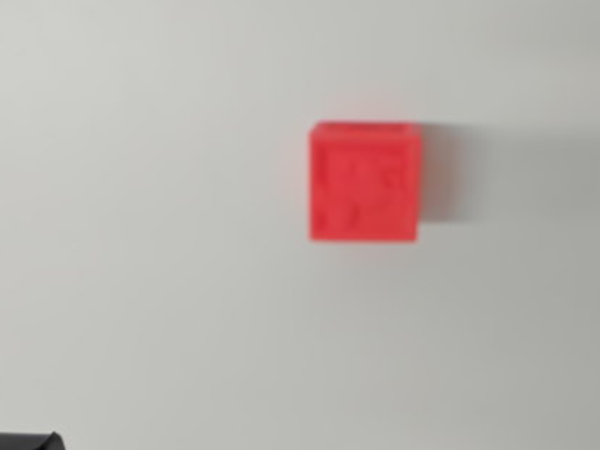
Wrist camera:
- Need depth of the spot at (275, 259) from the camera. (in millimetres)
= 420
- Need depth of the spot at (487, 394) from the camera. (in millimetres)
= 426
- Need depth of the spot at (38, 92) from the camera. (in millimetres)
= 411
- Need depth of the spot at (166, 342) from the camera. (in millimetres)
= 438
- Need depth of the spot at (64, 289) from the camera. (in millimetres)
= 437
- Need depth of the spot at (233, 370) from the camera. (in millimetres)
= 438
